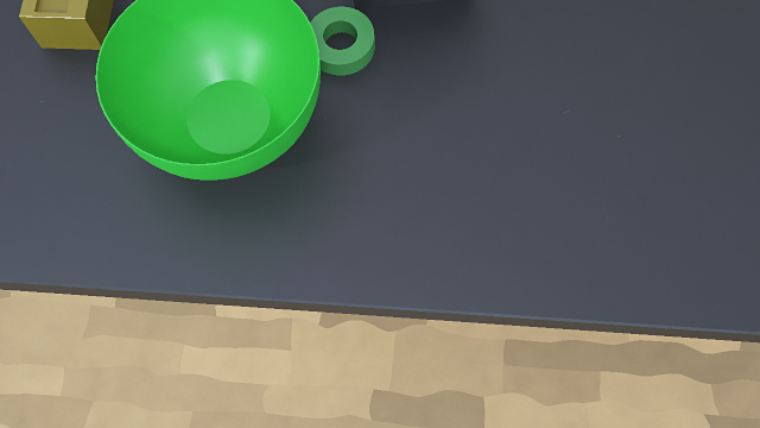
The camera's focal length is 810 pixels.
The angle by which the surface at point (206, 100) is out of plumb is 90°.
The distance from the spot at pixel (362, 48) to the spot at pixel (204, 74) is 0.149 meters.
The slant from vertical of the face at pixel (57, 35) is 0°.
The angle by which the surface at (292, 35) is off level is 68°.
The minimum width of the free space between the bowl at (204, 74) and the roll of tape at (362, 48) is 0.025 meters.
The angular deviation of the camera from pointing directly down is 22°.
